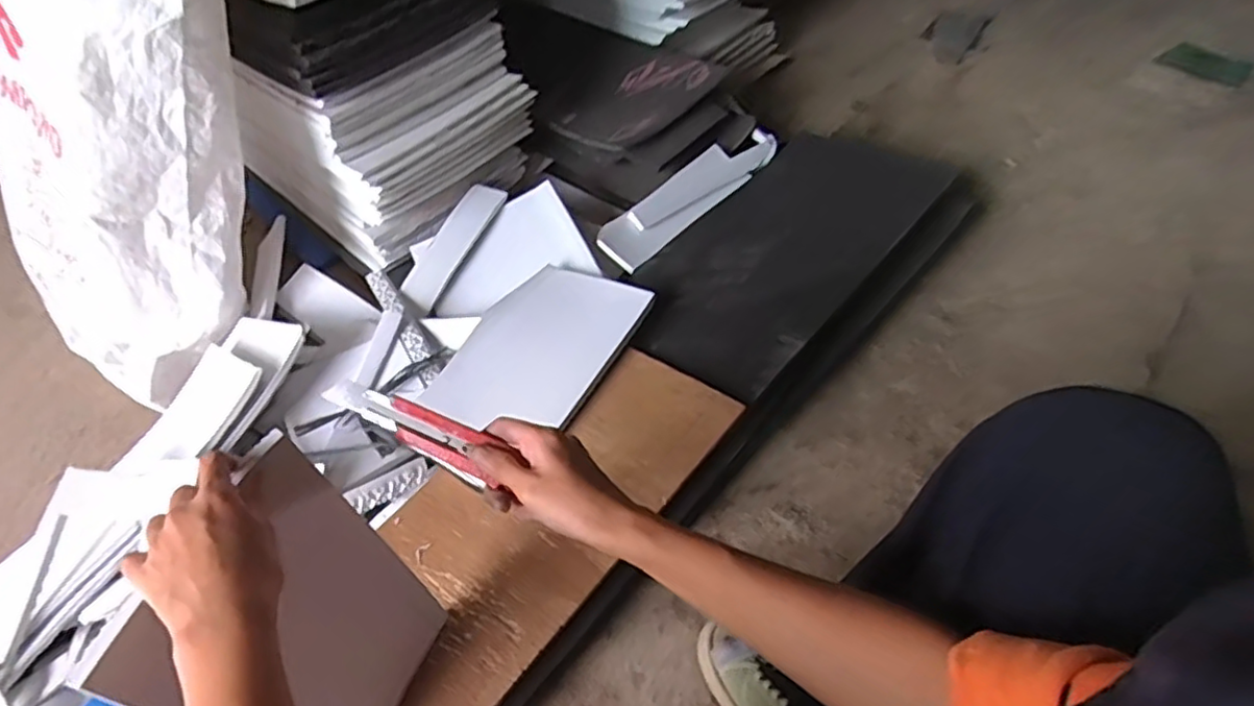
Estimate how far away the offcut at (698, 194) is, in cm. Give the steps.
Edges: (612, 261), (768, 135)
True size across the line of sight ~ 29.5 cm
Size in the image = sqrt((768 - 612)**2 + (261 - 135)**2) = 201 px
Focal length ~ 680 px
Depth = focal length * true size / size in the image = 680 * 29.5 / 201 = 99.8 cm
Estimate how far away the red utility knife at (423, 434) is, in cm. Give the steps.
Edges: (332, 388), (501, 487)
True size across the line of sight ~ 13.4 cm
Size in the image = sqrt((501 - 332)**2 + (487 - 388)**2) = 196 px
Depth = focal length * true size / size in the image = 680 * 13.4 / 196 = 46.5 cm
